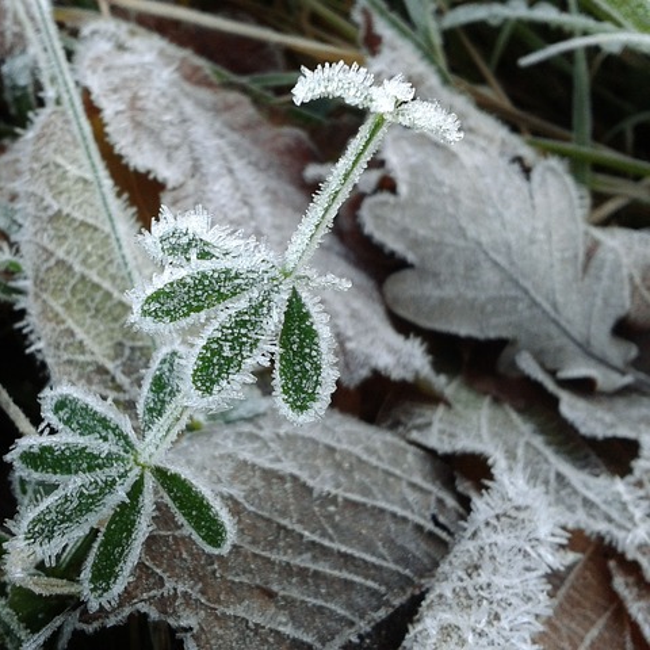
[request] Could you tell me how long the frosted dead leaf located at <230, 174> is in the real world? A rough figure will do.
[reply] roughly 8 cm
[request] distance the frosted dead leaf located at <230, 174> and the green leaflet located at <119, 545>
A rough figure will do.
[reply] roughly 7 cm
